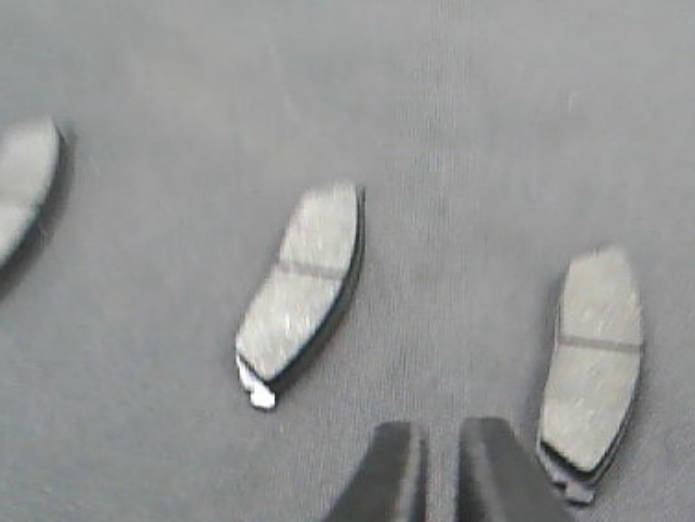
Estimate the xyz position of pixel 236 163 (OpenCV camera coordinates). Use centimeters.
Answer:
(-5.5, -4.9, 46.5)

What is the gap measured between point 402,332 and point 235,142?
0.478 ft

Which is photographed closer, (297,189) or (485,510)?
(485,510)

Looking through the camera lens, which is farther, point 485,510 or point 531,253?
point 531,253

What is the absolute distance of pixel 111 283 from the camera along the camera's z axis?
0.432 m

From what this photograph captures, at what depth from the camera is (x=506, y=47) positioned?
486 mm

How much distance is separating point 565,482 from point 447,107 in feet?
0.684

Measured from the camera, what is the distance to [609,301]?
370 millimetres

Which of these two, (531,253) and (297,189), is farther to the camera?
(297,189)

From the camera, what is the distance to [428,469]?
0.357m

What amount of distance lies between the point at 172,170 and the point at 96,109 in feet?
0.215

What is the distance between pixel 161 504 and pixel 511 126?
240 millimetres

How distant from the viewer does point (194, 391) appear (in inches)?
15.47

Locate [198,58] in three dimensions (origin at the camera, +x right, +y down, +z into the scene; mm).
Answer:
(-81, -112, 514)

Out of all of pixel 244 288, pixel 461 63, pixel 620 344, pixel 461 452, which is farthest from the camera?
pixel 461 63

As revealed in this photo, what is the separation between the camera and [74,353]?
414 millimetres

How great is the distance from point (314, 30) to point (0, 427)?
26.1 centimetres

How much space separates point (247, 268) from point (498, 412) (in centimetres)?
13.6

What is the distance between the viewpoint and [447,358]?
1.256 ft

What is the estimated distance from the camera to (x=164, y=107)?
1.622 feet

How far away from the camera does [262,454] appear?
37.2 cm

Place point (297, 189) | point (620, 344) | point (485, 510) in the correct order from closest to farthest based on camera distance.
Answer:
1. point (485, 510)
2. point (620, 344)
3. point (297, 189)

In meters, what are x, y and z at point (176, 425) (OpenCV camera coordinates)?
(-0.070, 0.068, 0.386)
